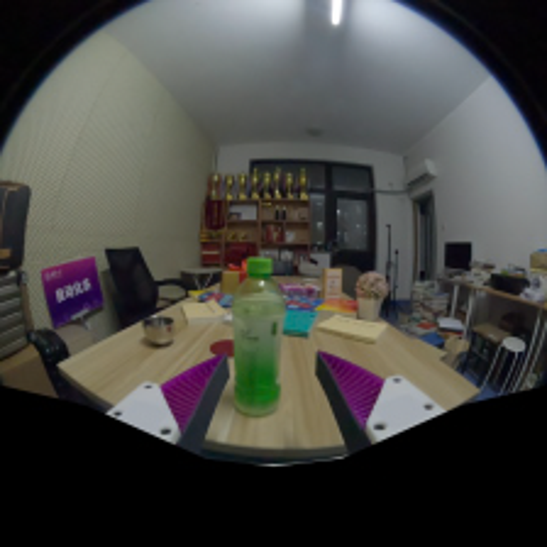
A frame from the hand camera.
* **the wooden table at pixel [294, 421]-the tan box at pixel [350, 326] closer to camera:** the wooden table
* **pixel [291, 211] distance from the tan box at pixel [350, 326]:** 2.9 m
* **distance from camera to the metal bowl at pixel [159, 328]:** 0.4 m
* **d(the metal bowl at pixel [159, 328], the wooden table at pixel [294, 421]):** 0.3 m
* **pixel [345, 128] camera depth:** 2.7 m
* **front-most of pixel [199, 199], pixel [179, 106]:** pixel [179, 106]
* **estimated depth of pixel [201, 211]:** 3.2 m
